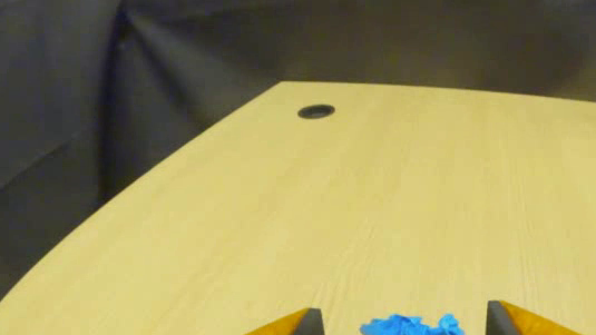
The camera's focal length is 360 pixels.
So how far is pixel x=251, y=316 from pixel x=577, y=10?
[A] 636 mm
[B] 419 mm
A
So how far is pixel x=235, y=302 from pixel x=531, y=283?
[A] 52 mm
[B] 211 mm
[C] 105 mm
[D] 26 mm
B
So how far is pixel x=328, y=187 from pixel x=272, y=131?
[A] 297 mm
[B] 178 mm
[C] 107 mm
B
pixel x=328, y=187 or pixel x=251, y=316 nearer to camera
[A] pixel x=328, y=187
[B] pixel x=251, y=316
B
